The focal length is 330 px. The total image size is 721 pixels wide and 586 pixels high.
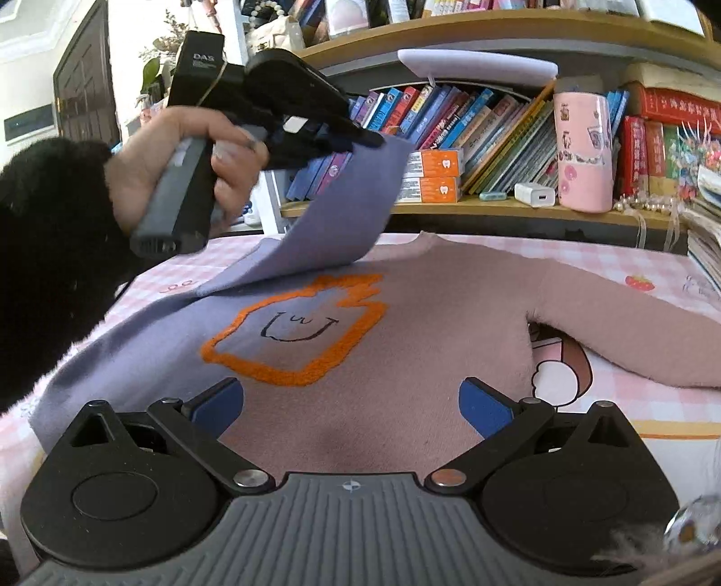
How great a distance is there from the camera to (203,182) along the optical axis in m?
0.172

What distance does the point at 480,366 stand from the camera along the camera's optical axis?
199 mm

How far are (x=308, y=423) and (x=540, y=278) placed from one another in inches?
9.34

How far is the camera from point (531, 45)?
356 millimetres

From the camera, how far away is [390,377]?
20.4cm

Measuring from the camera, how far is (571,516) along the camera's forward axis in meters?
0.039

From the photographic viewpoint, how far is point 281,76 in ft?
0.632

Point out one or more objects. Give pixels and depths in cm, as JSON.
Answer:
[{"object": "pink sleeve", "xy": [630, 334], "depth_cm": 18.8}, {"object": "pink cup", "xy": [582, 148], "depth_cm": 31.8}, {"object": "pink checked tablecloth", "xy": [608, 257], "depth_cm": 31.3}, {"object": "sweater", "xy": [405, 360], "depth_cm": 21.7}, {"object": "bookshelf", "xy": [450, 208], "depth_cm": 46.5}, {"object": "white charger", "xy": [533, 193], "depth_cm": 38.8}]

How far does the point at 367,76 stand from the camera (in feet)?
1.771

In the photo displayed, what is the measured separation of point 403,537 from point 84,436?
7.7 cm

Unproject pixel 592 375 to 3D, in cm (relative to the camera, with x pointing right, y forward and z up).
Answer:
(15.8, 17.2, -4.9)

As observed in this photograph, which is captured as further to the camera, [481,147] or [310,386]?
[481,147]

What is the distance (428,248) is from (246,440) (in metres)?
0.297

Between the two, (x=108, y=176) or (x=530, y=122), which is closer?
(x=108, y=176)

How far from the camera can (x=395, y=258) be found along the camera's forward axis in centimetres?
37.9

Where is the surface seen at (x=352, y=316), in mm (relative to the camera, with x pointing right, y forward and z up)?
(4, 280, -13)

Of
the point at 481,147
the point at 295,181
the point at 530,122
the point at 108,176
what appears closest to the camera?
the point at 108,176

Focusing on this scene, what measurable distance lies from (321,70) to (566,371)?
2.106 feet
